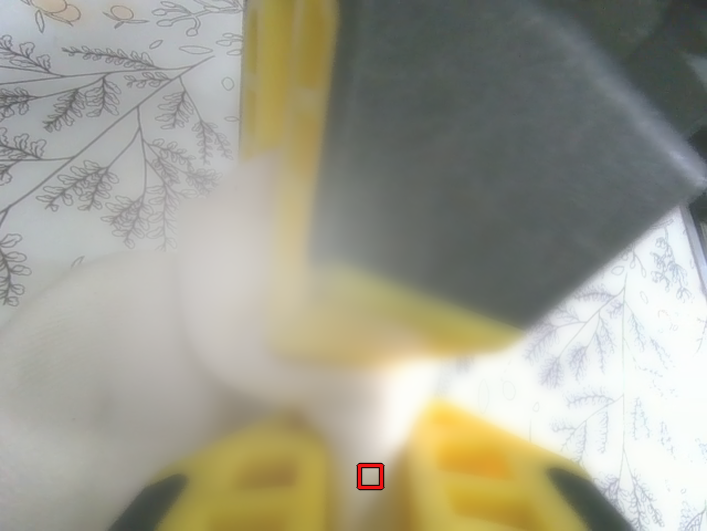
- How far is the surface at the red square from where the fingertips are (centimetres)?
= 2.7
